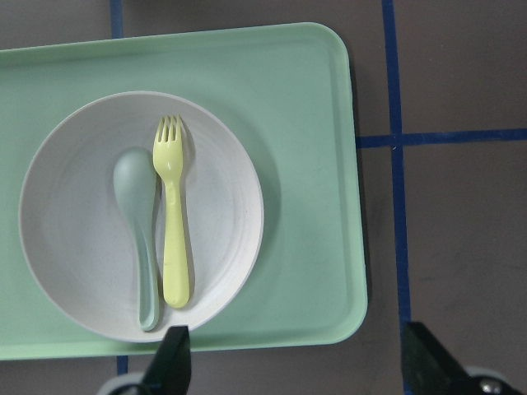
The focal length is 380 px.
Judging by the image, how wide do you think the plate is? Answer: 19.7 cm
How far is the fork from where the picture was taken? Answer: 31.0 cm
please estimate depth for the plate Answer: 32.8 cm
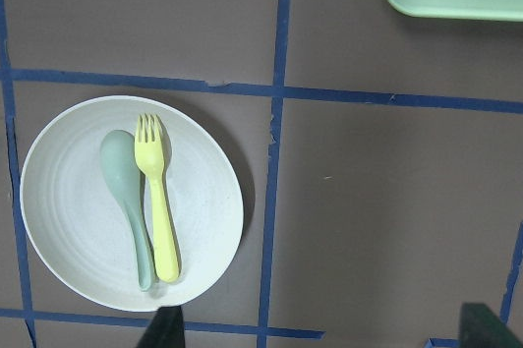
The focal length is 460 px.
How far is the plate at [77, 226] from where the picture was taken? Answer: 43.1 cm
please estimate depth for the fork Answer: 39.8 cm
